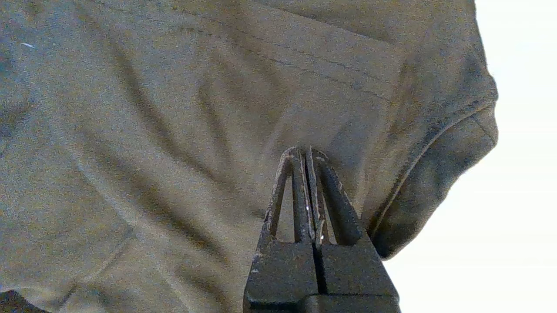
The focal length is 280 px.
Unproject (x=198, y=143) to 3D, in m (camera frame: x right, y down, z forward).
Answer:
(-0.042, -0.007, 0.143)

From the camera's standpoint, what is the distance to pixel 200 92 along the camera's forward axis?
0.136 metres

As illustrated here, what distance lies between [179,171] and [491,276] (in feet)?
0.651

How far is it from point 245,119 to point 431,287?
0.508 ft

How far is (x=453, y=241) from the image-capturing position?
0.167 metres

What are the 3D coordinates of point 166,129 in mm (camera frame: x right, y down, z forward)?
(-57, -14, 141)

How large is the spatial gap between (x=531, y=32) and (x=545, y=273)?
146 mm

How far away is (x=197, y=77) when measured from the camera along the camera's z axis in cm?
13.5

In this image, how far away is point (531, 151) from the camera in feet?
0.499

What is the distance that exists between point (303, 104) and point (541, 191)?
14.7 centimetres

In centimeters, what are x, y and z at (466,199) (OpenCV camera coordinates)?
(10.7, 2.4, 16.0)

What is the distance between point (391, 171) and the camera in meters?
0.145

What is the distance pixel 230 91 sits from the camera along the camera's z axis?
0.138 m

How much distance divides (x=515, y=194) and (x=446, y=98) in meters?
0.076

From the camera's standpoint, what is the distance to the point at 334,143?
13.9 centimetres

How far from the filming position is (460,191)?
16.0 centimetres

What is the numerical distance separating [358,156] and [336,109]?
25 millimetres

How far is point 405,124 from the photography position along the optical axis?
142mm
